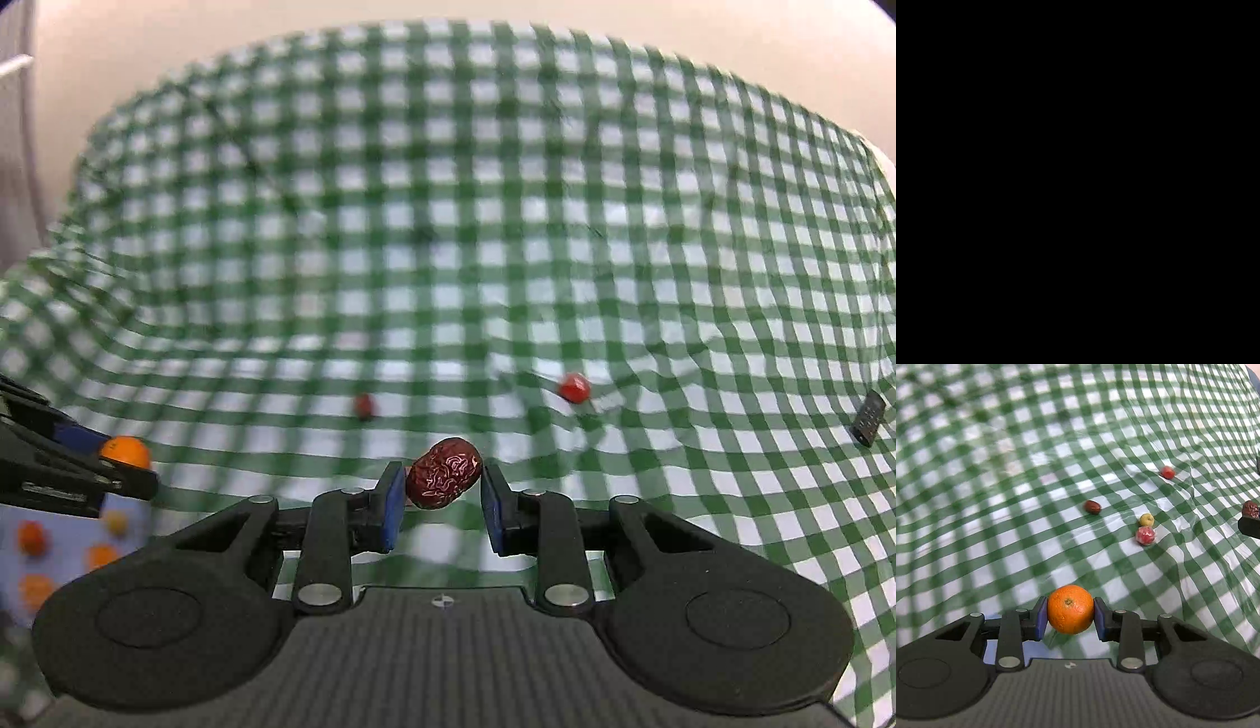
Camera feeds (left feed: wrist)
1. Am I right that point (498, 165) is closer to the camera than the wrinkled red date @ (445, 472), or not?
No.
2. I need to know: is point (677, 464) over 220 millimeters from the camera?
Yes.
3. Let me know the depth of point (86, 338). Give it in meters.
Maybe 0.45 meters.
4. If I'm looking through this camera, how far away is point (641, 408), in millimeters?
That's 413 millimeters.
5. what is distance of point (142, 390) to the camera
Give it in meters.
About 0.44 meters.
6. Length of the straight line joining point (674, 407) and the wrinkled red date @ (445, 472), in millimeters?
It comes to 371 millimeters.
